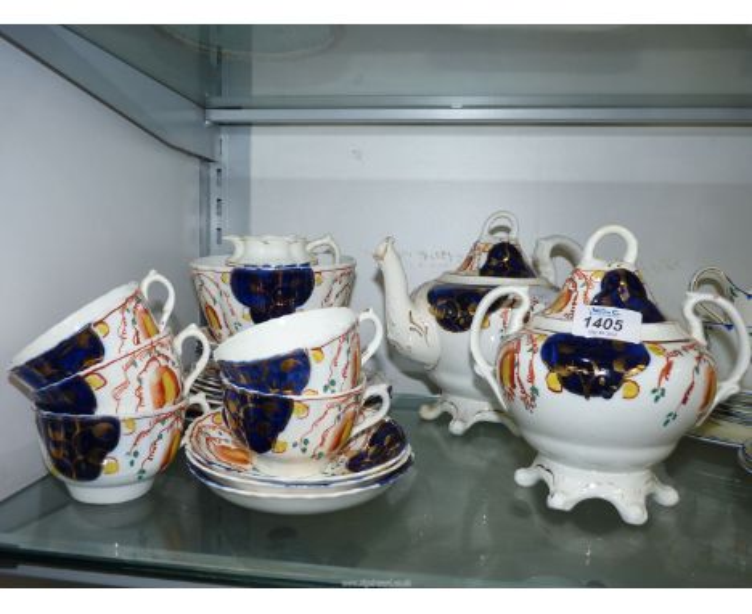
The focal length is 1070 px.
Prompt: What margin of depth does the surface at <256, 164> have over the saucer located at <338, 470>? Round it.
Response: about 28 cm

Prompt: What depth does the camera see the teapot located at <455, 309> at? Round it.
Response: about 83 cm

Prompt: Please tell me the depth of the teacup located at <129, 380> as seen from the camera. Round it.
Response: about 68 cm

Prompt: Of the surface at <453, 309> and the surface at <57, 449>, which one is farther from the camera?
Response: the surface at <453, 309>

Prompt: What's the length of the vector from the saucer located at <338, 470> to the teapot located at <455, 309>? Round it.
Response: about 17 cm

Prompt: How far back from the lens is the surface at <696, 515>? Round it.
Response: about 72 cm

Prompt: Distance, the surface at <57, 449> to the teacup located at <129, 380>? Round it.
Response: about 6 cm

